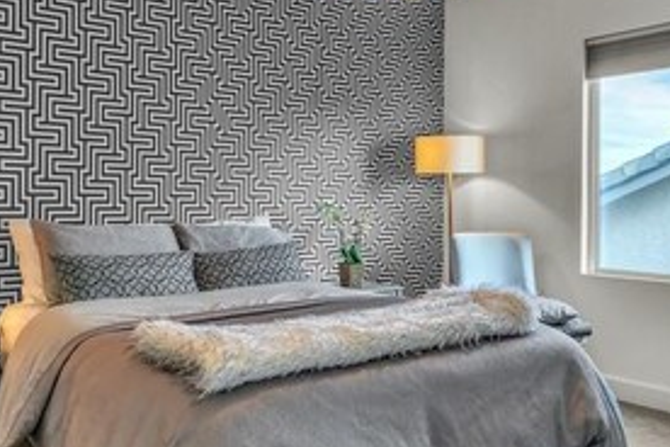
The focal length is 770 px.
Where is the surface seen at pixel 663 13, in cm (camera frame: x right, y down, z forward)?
(176, -113, 409)

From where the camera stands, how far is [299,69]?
4.65 m

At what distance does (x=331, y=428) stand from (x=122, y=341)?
82 centimetres

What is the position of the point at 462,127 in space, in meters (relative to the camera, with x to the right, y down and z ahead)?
(0.88, -0.66, 5.31)

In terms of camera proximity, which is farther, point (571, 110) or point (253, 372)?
point (571, 110)

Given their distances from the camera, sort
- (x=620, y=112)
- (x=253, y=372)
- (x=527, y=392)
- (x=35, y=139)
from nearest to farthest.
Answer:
(x=253, y=372) → (x=527, y=392) → (x=35, y=139) → (x=620, y=112)

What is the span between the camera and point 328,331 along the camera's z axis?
229 cm

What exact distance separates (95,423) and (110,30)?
91.1 inches

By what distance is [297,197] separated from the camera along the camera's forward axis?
15.3ft

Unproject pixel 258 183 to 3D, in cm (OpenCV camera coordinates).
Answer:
(-44, -23, 448)

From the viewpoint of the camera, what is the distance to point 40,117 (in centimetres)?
374

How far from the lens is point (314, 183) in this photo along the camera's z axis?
4.74 metres

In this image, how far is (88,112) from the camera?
12.8 ft

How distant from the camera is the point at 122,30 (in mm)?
3979

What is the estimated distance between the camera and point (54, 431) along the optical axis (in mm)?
2585

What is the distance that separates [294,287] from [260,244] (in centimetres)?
49

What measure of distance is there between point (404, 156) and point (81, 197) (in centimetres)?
223

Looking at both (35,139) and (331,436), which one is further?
(35,139)

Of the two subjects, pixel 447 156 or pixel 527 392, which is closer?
pixel 527 392

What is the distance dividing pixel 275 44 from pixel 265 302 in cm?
197

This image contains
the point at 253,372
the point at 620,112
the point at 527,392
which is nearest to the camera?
the point at 253,372

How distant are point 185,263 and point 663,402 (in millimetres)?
2630

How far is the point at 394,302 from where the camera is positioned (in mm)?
3160
